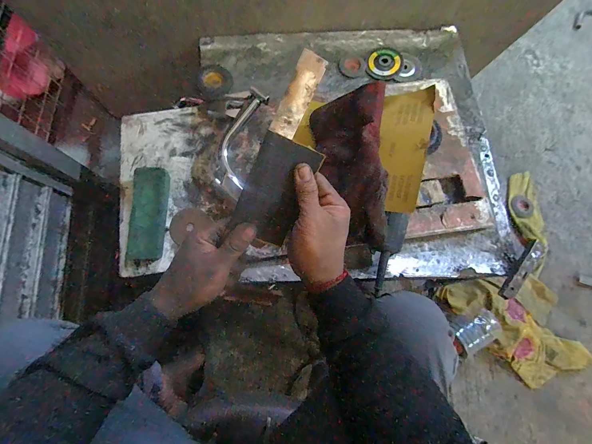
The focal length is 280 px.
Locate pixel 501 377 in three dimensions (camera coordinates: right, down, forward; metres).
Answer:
(0.601, 0.454, 0.824)

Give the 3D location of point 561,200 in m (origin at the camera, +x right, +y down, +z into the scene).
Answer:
(0.931, -0.075, 0.987)

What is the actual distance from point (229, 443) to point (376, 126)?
1.786 feet

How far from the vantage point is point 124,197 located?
56.9 centimetres

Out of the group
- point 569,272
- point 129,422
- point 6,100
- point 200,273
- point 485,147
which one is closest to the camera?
point 200,273

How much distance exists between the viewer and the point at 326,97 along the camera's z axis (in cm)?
63.1

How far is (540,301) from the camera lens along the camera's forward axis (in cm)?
87.6

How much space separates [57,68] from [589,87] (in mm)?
1956

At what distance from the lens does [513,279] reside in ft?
1.759

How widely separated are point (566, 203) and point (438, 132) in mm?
840

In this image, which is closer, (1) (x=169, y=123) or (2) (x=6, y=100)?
(1) (x=169, y=123)

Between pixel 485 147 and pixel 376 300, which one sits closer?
pixel 376 300

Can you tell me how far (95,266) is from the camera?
785 millimetres

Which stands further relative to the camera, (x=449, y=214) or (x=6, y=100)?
(x=6, y=100)

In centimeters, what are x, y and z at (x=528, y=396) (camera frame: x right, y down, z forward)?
(66.6, 50.1, 80.8)

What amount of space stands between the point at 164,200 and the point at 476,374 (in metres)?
0.968

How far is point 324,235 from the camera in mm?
289

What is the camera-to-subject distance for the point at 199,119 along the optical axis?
614mm

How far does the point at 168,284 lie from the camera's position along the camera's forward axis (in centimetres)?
29.6

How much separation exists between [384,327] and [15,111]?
3.616 feet

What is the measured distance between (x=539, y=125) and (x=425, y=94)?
3.010 ft

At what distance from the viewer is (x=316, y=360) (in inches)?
17.61

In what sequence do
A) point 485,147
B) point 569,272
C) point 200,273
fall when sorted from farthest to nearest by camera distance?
point 569,272 → point 485,147 → point 200,273
